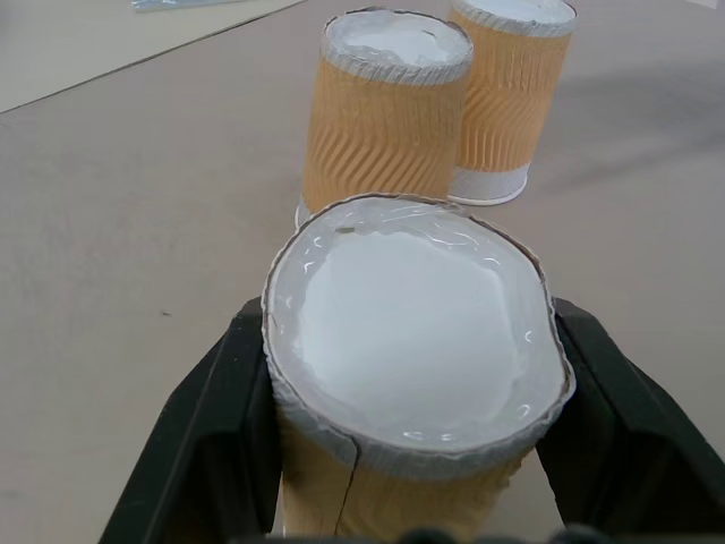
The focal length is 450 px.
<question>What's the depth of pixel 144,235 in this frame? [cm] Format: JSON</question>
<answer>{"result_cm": 19.2}</answer>
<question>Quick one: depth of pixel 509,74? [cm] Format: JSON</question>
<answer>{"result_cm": 19.0}</answer>
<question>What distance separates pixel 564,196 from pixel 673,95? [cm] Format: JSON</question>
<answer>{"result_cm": 18.5}</answer>
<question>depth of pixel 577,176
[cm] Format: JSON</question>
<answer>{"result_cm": 25.2}</answer>
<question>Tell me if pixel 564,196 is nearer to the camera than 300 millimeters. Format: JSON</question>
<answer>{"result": true}</answer>
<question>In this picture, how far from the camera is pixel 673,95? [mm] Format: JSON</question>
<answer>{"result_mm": 335}</answer>
